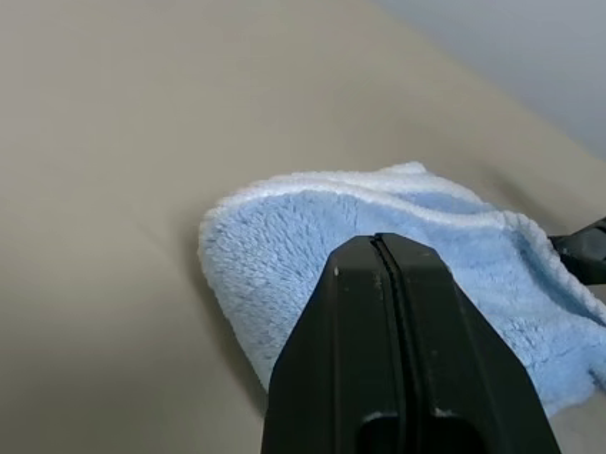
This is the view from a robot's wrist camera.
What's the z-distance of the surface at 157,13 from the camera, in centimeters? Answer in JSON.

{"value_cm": 33.5}

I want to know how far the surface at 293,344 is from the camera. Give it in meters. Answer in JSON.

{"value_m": 0.072}

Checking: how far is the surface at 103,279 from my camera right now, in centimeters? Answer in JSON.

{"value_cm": 17.2}

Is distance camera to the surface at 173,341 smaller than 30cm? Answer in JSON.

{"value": true}

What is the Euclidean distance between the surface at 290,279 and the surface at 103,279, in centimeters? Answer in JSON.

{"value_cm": 5.7}

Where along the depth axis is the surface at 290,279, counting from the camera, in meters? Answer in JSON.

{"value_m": 0.167}

